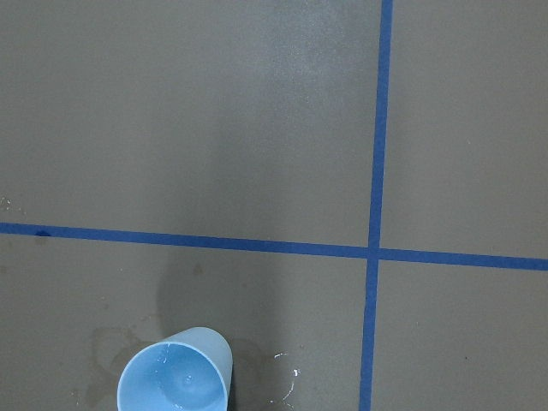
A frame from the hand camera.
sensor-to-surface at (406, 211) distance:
0.345 metres
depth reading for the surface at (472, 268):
0.340 metres
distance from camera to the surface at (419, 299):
0.341 metres
